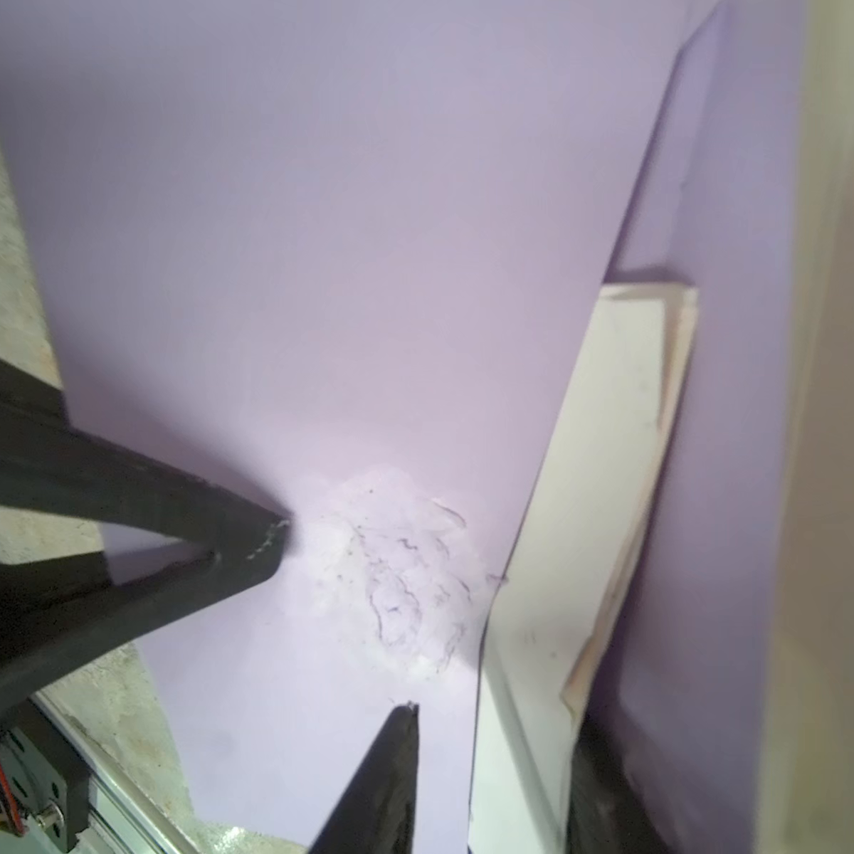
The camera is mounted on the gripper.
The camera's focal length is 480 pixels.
[request] Tap the folded white letter near [618, 443] on its left side, camera view. Does the folded white letter near [618, 443] end up closer or farther, relative to the envelope near [336, 258]?
[reply] farther
[request] Would the folded white letter near [618, 443] be in the half of this photo touching the neighbouring image if the neighbour went on the left?
[reply] no
